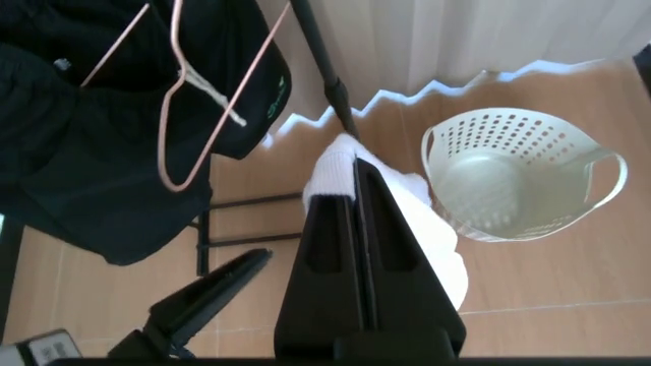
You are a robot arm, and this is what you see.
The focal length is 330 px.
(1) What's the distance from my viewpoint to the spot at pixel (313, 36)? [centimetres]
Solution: Estimated at 39 centimetres.
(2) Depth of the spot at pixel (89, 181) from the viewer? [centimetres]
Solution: Roughly 45 centimetres from the viewpoint.
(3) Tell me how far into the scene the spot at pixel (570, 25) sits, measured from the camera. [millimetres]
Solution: 1020 millimetres, roughly.
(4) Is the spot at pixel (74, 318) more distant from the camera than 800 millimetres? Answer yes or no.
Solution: yes
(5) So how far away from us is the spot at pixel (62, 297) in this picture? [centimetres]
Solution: About 146 centimetres.
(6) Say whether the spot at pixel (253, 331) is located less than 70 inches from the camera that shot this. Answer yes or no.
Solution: yes
